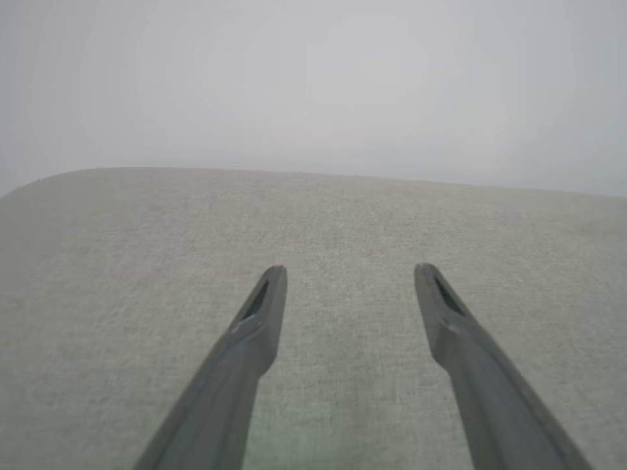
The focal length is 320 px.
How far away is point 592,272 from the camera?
216 millimetres

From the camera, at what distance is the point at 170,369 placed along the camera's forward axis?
0.549ft

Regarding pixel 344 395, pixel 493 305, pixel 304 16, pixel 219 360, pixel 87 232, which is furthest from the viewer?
pixel 304 16

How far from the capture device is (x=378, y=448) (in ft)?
0.445

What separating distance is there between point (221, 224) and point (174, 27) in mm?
290

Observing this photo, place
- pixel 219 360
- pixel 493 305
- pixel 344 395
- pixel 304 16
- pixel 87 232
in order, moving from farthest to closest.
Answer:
1. pixel 304 16
2. pixel 87 232
3. pixel 493 305
4. pixel 344 395
5. pixel 219 360

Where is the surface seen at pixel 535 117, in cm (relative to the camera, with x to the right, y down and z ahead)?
(35.4, -18.9, 46.4)

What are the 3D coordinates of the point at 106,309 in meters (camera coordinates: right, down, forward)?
(-0.120, 0.043, 0.200)

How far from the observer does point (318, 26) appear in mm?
394

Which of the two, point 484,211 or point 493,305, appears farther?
point 484,211

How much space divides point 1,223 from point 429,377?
353 mm

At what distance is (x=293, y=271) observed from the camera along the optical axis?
0.718ft

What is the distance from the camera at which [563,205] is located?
300 mm

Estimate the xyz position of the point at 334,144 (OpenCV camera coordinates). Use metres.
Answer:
(0.032, -0.137, 0.482)

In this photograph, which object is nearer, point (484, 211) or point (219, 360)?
point (219, 360)

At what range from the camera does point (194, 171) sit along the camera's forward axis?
0.356 metres

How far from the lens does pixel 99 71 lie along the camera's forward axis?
0.421m

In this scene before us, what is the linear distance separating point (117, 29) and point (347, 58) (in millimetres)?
281

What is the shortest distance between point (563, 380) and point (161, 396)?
0.201m

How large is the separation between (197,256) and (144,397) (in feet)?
0.322

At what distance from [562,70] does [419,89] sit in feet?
0.737

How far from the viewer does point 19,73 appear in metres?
0.421

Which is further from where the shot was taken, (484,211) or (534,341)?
(484,211)
